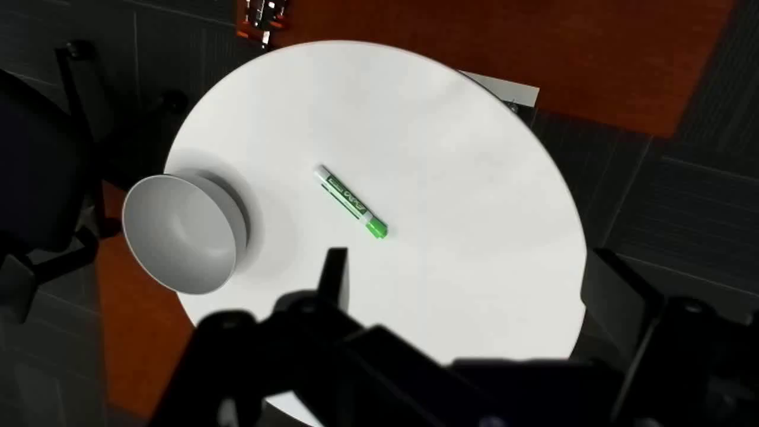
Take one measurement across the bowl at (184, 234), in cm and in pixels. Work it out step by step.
Real size: about 17.9 cm
Opposite edges: (124, 234), (246, 234)
Size in the image = 246 - 124 = 122 px
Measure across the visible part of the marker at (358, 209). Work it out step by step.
Real size: about 12.0 cm
Opposite edges: (316, 170), (386, 236)
Size in the image = sqrt((386 - 316)^2 + (236 - 170)^2) = 96 px
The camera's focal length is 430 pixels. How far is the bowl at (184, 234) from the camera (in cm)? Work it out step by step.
Depth = focal length * real size / size in the image = 430 * 17.9 / 122 = 63.1 cm
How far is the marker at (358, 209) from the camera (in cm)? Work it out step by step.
Depth = focal length * real size / size in the image = 430 * 12.0 / 96 = 53.8 cm
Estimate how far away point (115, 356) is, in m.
2.08
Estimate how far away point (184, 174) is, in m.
0.61
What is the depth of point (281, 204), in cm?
58.6
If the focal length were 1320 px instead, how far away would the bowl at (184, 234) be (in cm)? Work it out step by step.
Depth = focal length * real size / size in the image = 1320 * 17.9 / 122 = 193.7 cm
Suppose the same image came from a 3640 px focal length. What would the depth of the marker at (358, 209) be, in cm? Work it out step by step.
Depth = focal length * real size / size in the image = 3640 * 12.0 / 96 = 455.0 cm
